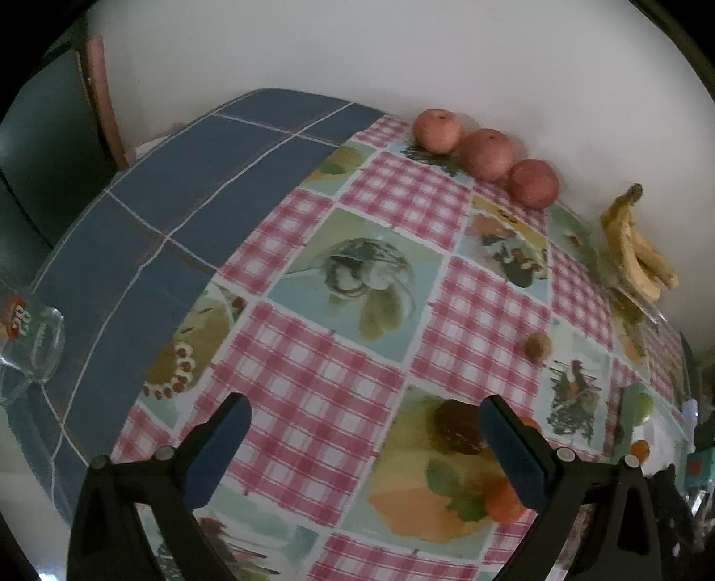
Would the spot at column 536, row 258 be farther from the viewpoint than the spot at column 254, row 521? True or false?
True.

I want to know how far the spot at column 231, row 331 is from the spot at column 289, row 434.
8.6 cm.

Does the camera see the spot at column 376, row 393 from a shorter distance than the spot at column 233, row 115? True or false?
True.

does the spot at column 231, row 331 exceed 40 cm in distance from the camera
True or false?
False.

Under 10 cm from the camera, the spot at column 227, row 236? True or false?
False.

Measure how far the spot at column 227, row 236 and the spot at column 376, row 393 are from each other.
18.9 cm.

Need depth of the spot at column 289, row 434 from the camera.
16.5 cm.

